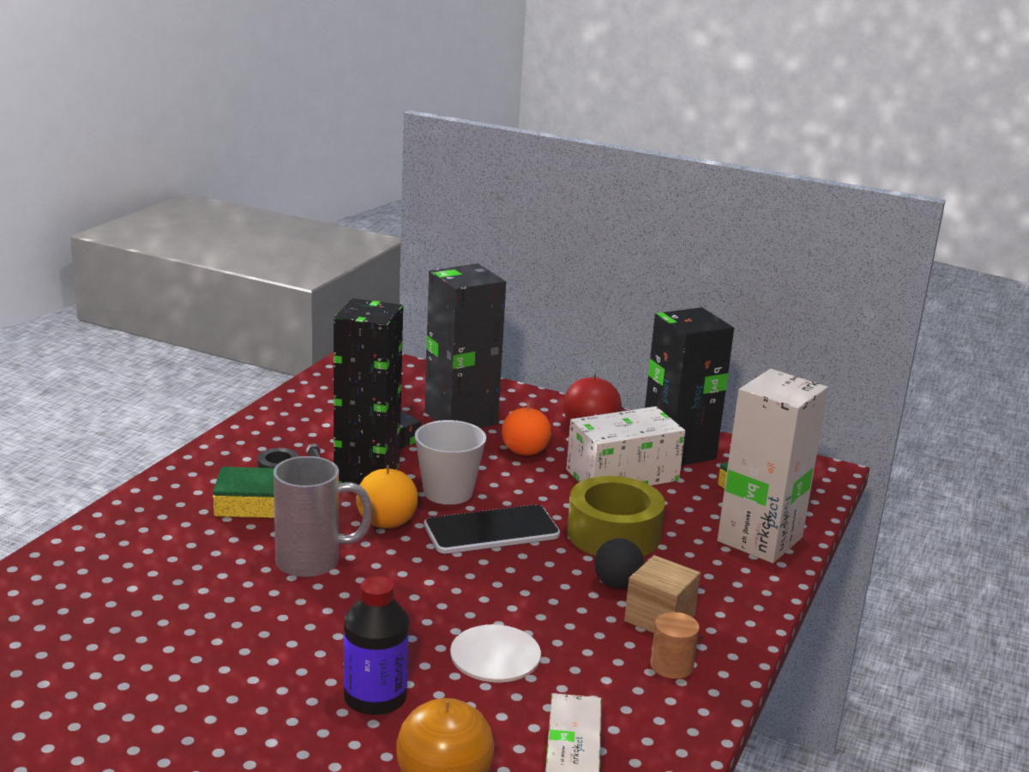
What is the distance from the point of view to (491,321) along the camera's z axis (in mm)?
1706

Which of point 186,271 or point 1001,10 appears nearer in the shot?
point 186,271

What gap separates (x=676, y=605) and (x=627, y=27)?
12.701 feet

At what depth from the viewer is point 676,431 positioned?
162.8 centimetres

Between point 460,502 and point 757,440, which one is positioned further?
point 460,502

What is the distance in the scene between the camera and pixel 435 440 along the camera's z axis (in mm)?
1606

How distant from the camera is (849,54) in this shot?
4425 millimetres

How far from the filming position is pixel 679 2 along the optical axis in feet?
15.477

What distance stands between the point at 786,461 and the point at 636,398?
1.991 ft

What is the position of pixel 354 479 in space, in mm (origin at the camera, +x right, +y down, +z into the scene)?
(-195, 113, 1598)

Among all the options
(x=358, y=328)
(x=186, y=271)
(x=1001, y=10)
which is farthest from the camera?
(x=1001, y=10)

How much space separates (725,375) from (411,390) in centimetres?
45.8

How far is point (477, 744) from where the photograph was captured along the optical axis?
109.3 centimetres

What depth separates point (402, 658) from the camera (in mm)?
1205

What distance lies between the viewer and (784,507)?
1468mm

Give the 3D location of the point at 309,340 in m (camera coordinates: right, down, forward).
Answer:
(-0.511, -0.114, 3.264)

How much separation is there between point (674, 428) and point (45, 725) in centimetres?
81.1
